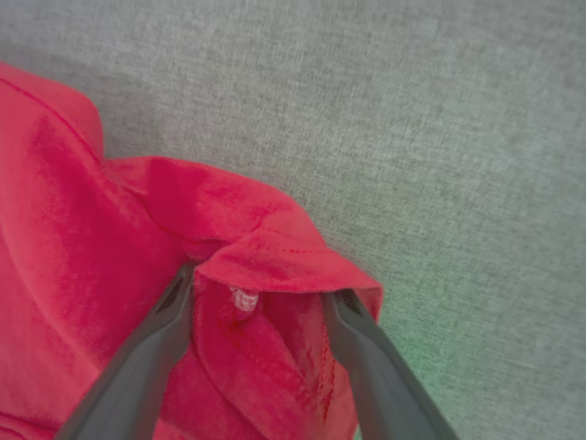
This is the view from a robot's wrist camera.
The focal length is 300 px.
Can you tell if point (x=465, y=36) is more than 20 cm away from the camera?
No.
Report the depth value at point (x=529, y=354). Use cm. Round it.
10 cm.
Which object, point (x=362, y=33) or point (x=385, y=353), has more distance to the camera?
Point (x=362, y=33).
Range to point (x=315, y=230)? Use cm. Round it.
9 cm.
What's the camera depth reading for point (x=560, y=335)? Use cm. Round it.
10 cm.
Determine the distance from point (x=465, y=36) to point (x=529, y=354). Use cm. Round it.
10 cm.
